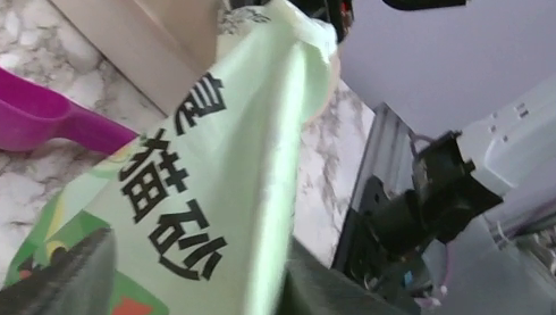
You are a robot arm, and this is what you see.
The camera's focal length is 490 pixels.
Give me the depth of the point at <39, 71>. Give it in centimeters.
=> The camera is 38.5 centimeters from the point at <39, 71>.
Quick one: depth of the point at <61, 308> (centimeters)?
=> About 8.7 centimeters from the camera.
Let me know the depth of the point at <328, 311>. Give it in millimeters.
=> Estimated at 86 millimeters.
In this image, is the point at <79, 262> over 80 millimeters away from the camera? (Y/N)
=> Y
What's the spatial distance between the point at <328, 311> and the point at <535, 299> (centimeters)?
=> I'd say 89.2 centimeters.
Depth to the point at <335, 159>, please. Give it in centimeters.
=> Maybe 65.1 centimeters.
